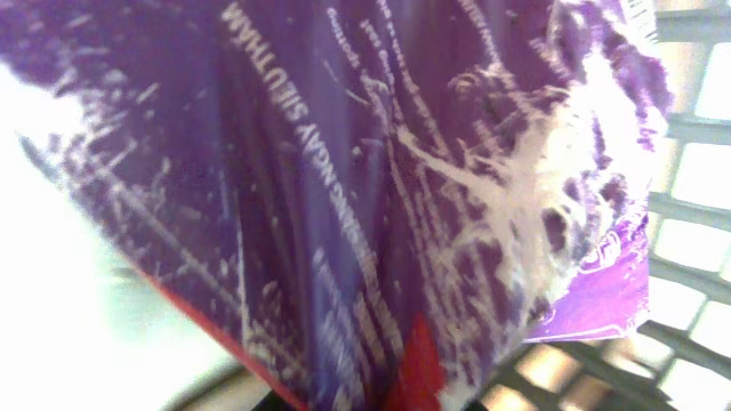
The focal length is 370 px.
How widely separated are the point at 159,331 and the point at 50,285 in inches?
1.19

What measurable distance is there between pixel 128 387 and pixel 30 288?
4.1cm

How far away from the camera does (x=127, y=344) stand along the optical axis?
0.105 metres

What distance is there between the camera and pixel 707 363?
14.8 centimetres

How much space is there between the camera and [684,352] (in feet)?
0.504

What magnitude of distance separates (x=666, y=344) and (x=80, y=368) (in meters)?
0.216

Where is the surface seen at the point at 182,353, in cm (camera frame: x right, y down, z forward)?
(-5.8, 4.6, 11.5)

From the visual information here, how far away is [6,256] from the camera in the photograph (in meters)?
0.085

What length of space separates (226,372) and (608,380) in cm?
16.1

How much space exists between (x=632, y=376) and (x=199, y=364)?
178mm

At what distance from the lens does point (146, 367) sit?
0.110 meters

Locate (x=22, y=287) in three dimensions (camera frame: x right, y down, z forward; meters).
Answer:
(-0.083, 0.019, 0.088)

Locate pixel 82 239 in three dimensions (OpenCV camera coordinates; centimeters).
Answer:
(-7.2, 0.8, 9.2)

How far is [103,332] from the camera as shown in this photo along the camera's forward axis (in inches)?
3.97

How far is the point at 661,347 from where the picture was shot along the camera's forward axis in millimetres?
160

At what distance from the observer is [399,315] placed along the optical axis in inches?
3.11

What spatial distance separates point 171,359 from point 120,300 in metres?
0.026

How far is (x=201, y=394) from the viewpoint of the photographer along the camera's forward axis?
0.124 m
